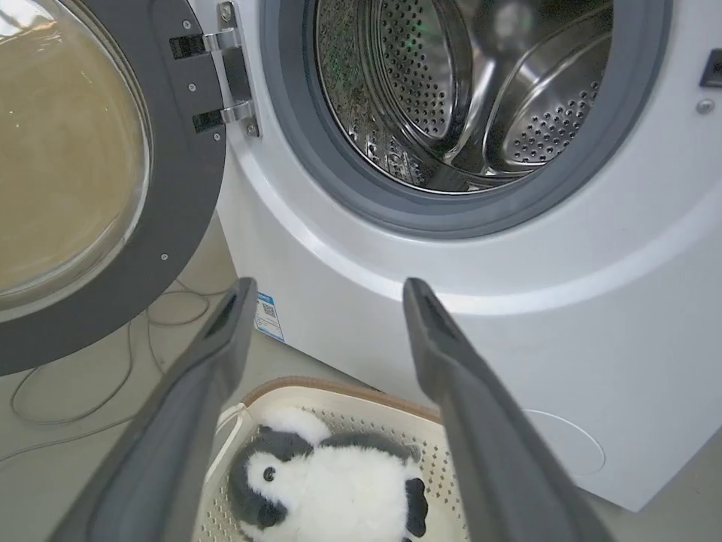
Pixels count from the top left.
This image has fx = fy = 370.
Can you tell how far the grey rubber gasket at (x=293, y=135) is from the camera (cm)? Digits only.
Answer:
41.0
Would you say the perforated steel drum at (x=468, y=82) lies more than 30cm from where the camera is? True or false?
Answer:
True.
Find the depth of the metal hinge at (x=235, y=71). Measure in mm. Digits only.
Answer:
390
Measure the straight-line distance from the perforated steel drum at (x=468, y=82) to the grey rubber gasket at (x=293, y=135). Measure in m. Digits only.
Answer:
0.383
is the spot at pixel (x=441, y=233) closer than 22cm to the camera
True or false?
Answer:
False.
